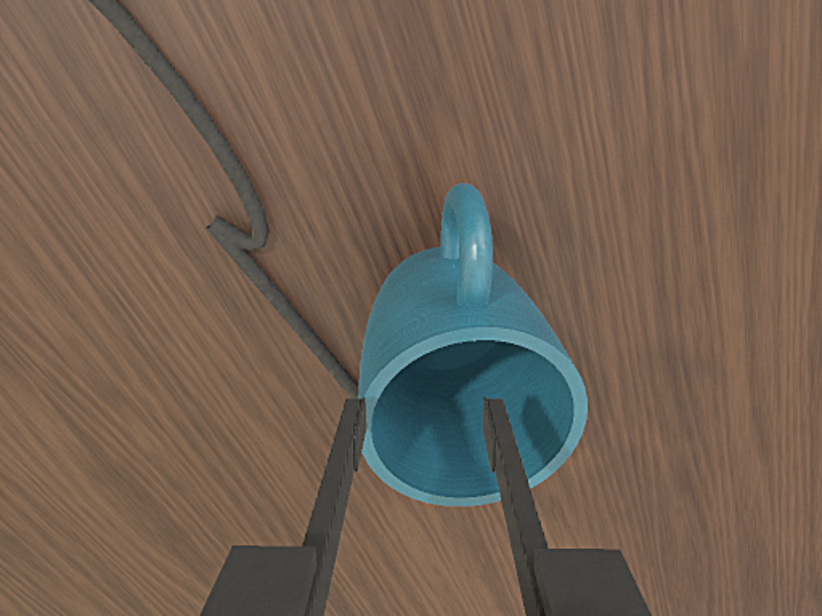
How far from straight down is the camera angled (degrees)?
29
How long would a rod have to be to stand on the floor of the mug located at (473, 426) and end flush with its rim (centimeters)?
7
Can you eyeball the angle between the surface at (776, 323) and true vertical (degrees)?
90
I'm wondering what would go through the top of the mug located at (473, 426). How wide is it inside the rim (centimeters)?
7
